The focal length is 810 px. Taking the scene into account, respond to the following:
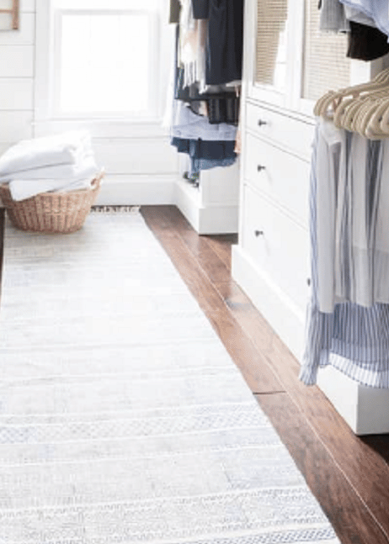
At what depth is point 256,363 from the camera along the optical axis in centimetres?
260

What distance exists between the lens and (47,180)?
408 cm

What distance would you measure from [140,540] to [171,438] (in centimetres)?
44

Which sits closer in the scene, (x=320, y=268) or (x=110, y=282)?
(x=320, y=268)

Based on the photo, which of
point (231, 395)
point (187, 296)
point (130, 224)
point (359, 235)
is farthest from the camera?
point (130, 224)

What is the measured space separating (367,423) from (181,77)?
7.28 feet

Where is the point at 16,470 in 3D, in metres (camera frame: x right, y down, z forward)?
(-0.42, 0.46, 1.92)

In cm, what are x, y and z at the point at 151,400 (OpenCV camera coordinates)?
(-12, 36, 231)

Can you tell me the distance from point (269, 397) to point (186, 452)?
0.42 m

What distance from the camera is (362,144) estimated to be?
1769 mm

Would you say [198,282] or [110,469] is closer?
[110,469]

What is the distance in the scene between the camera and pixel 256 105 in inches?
123

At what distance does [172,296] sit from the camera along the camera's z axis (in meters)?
3.27

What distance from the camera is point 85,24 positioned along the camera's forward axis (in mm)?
4827

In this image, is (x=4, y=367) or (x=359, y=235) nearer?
(x=359, y=235)

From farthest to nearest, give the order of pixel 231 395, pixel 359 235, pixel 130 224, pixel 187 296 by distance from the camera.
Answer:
pixel 130 224, pixel 187 296, pixel 231 395, pixel 359 235

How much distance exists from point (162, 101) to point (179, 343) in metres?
2.58

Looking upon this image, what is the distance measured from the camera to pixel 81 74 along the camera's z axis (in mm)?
4897

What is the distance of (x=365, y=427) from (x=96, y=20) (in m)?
3.46

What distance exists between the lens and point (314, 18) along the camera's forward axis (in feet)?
8.19

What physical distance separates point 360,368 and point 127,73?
133 inches

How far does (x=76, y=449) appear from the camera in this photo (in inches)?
80.0

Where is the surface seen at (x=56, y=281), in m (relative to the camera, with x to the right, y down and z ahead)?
(-0.58, 0.04, 3.41)
